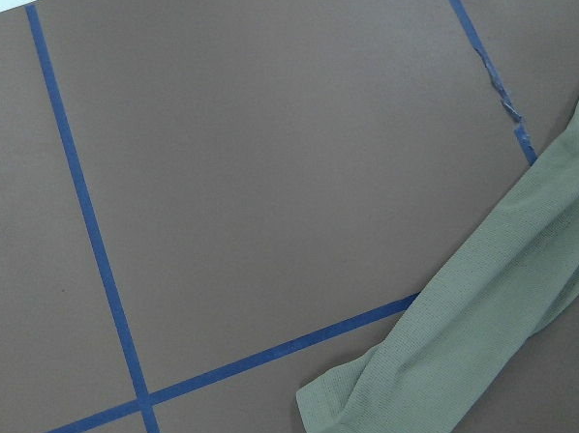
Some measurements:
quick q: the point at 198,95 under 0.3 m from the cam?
no
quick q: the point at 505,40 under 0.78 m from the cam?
yes
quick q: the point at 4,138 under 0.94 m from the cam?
yes
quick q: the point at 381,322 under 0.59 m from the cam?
yes
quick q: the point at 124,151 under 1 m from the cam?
yes
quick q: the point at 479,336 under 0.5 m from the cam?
yes
